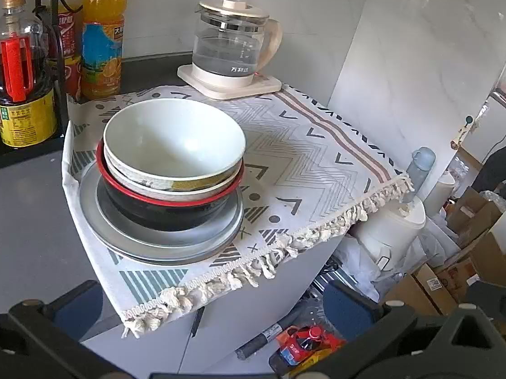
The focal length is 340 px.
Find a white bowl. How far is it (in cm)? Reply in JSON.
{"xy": [167, 144], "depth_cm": 43.1}
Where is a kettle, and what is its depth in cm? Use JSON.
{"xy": [237, 38], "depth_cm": 64.1}
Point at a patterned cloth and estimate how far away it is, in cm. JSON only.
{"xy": [315, 176], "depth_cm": 58.1}
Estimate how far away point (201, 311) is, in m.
0.532
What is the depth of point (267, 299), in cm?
77.6
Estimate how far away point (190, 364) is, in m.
0.798
